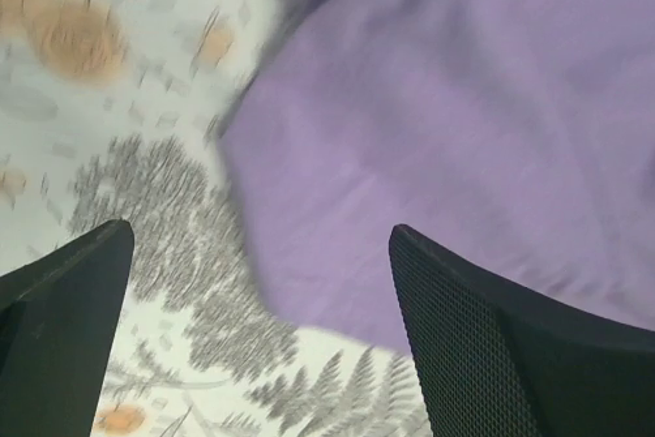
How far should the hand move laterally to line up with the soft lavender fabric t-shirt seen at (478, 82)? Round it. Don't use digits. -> four inches to the right
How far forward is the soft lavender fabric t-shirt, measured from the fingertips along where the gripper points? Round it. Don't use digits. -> three inches
